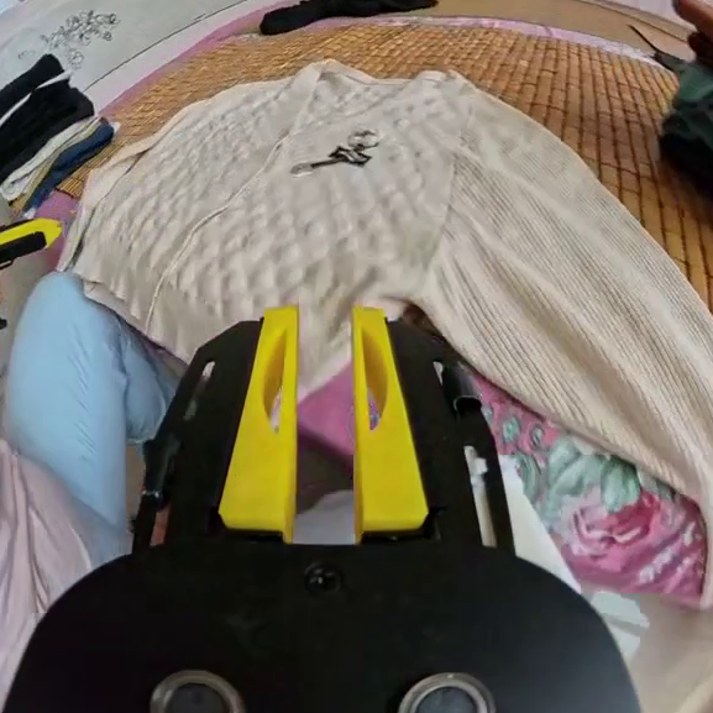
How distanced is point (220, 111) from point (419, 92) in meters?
0.368

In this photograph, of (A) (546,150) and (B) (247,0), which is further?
(B) (247,0)

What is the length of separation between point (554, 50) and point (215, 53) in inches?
42.87

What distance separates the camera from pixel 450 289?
0.888 feet

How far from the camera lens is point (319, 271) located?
0.306 meters

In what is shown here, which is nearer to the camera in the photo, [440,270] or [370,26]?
[440,270]

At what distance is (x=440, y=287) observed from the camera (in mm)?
271

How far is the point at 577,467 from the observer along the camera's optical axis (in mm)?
219

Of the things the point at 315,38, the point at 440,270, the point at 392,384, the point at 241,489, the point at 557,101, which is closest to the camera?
the point at 241,489

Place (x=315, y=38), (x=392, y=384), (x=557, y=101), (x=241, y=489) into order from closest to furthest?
(x=241, y=489) < (x=392, y=384) < (x=557, y=101) < (x=315, y=38)

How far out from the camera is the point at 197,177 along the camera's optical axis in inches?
16.81

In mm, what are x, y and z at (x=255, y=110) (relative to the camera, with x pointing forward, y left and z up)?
(495, 171, 427)

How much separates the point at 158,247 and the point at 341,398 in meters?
0.294

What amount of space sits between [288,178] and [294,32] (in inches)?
37.00

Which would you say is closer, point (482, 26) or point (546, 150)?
point (546, 150)

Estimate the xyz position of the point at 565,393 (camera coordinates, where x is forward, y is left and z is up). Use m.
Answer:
(0.236, -0.154, -0.031)

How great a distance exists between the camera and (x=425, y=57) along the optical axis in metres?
0.537

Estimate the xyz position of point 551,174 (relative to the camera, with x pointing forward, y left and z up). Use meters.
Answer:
(0.321, -0.222, 0.190)

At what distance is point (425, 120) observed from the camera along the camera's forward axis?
401 millimetres

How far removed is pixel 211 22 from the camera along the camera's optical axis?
98.4 centimetres

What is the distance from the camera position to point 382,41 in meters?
0.620

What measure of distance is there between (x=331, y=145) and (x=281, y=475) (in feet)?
1.470

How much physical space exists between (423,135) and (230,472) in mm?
452
